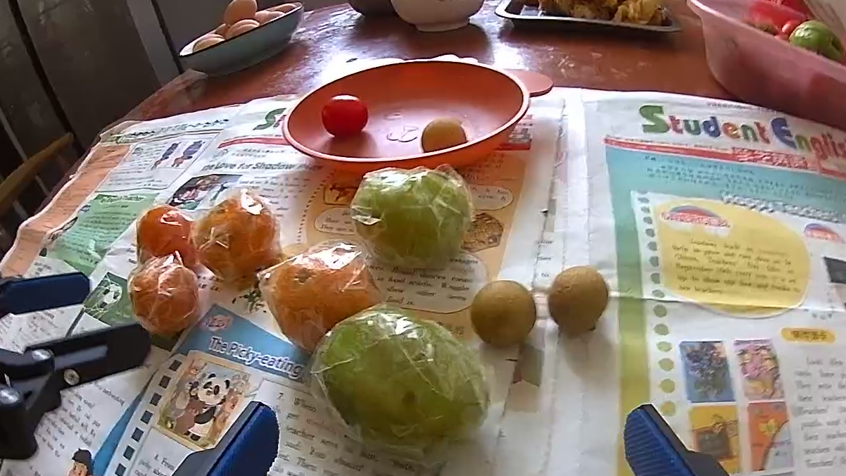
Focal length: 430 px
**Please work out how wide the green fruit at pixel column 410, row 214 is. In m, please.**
0.047 metres

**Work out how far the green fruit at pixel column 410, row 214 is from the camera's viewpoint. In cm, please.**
16.2 centimetres

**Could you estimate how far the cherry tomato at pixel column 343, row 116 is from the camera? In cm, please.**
25.4 centimetres

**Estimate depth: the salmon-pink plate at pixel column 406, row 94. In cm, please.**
29.0 centimetres

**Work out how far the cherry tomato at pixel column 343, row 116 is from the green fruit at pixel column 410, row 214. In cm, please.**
13.4 centimetres

